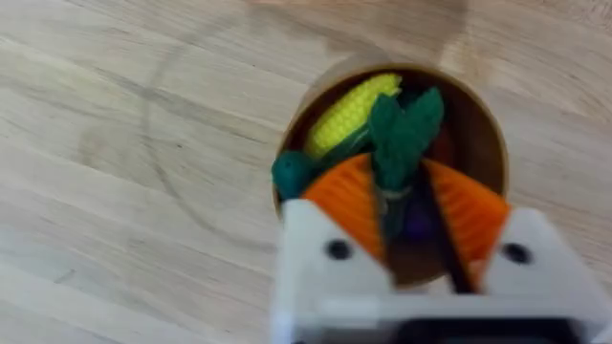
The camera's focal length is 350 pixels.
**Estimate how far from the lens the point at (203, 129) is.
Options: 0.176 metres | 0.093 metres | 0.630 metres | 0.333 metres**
0.333 metres

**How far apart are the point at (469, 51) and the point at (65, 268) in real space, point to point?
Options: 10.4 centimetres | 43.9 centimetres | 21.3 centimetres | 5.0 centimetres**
43.9 centimetres

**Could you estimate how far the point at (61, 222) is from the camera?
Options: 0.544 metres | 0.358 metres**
0.358 metres

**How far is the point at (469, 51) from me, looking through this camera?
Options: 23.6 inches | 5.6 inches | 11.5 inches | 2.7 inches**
11.5 inches

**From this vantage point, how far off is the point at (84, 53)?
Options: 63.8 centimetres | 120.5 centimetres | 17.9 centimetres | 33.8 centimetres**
33.8 centimetres

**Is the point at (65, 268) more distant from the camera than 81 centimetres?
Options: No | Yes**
No

